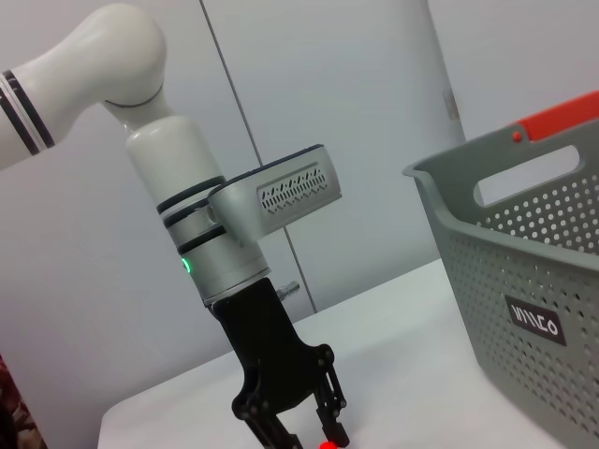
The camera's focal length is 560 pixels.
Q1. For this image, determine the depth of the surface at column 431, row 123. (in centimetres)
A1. Roughly 82.6 centimetres from the viewpoint.

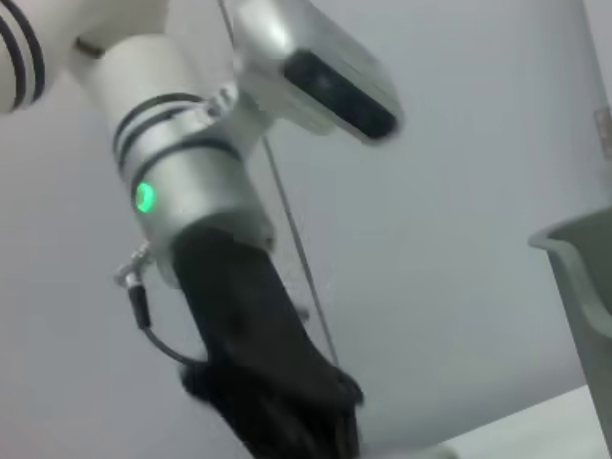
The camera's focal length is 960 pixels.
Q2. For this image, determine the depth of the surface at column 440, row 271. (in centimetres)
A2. Roughly 85.3 centimetres from the viewpoint.

